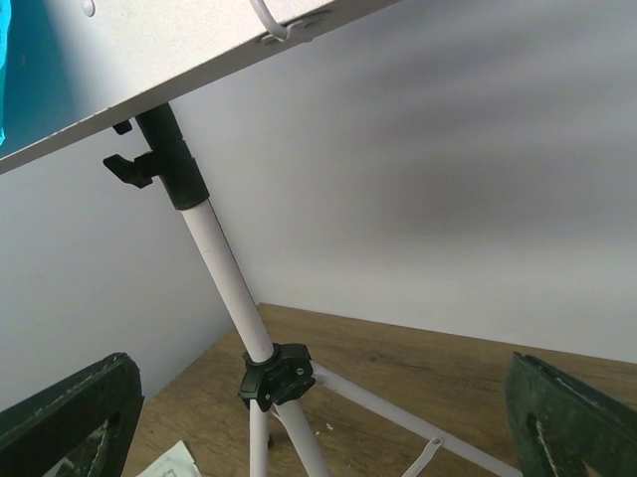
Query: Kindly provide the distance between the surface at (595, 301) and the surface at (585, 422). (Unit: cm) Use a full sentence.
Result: The Euclidean distance from the surface at (595, 301) to the surface at (585, 422) measures 53.4 centimeters.
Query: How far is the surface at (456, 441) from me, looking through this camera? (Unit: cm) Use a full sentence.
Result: The camera sees the surface at (456, 441) at a depth of 35.9 centimeters.
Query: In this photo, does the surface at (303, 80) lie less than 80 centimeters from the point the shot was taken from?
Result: Yes
